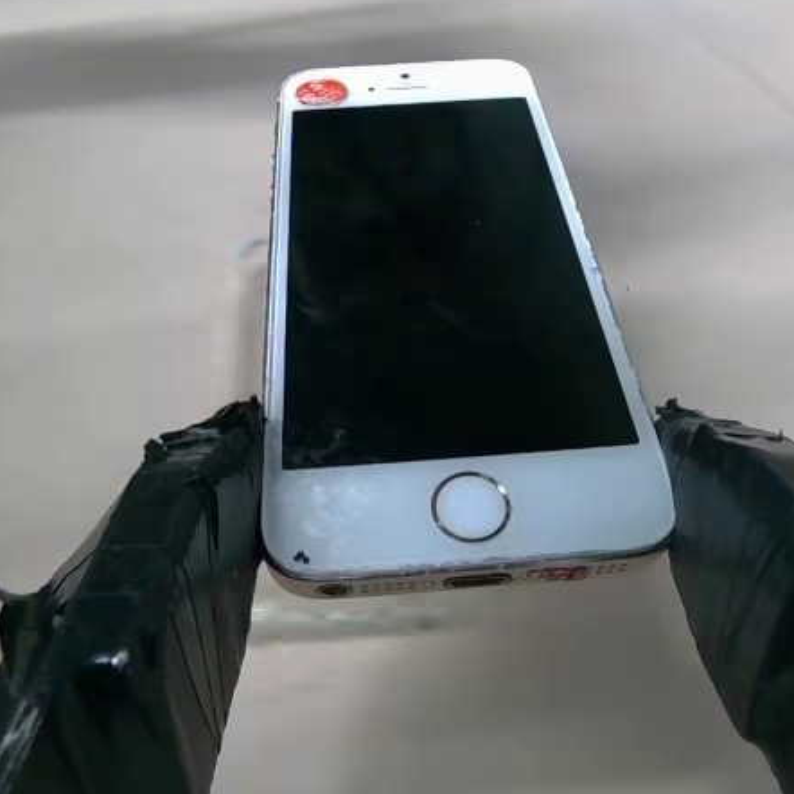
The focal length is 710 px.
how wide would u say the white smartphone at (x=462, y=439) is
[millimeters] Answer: 55 millimeters
